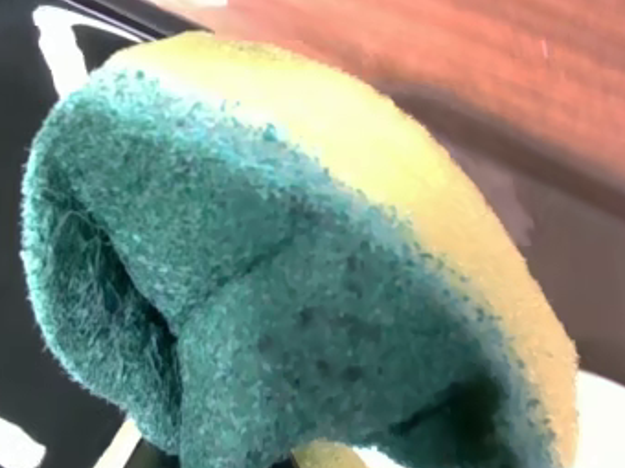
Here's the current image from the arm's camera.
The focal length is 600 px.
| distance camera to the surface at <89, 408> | 11.1 inches. |
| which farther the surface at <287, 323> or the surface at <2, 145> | The surface at <2, 145>. |
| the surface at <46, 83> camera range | 10.5 inches. |
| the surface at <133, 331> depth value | 2.9 inches. |
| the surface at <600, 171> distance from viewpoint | 11.4 inches. |
